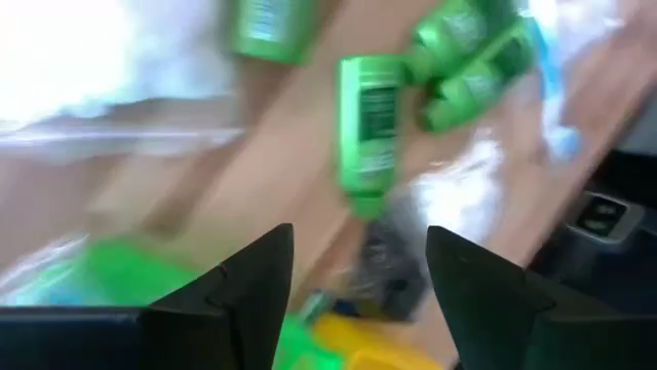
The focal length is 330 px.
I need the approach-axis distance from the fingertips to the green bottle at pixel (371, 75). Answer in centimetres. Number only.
8.7
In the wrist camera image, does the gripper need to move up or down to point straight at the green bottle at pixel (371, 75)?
up
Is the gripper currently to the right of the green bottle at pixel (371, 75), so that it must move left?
no
